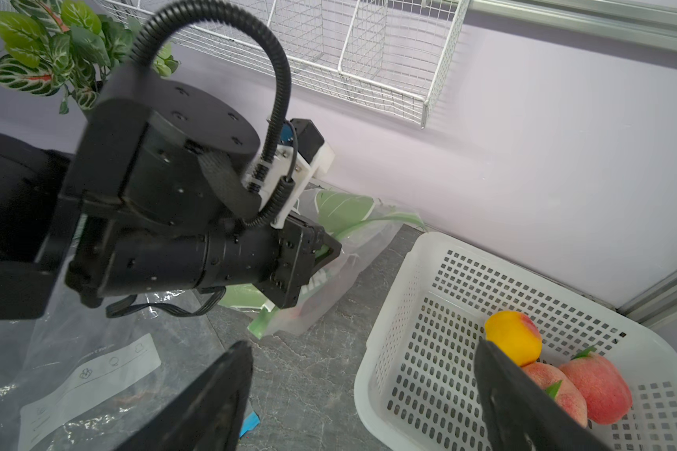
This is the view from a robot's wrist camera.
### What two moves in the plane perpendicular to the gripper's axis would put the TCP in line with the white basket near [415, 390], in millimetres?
right: 72 millimetres / down: 277 millimetres

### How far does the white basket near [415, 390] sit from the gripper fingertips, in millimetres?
roughly 326 millimetres

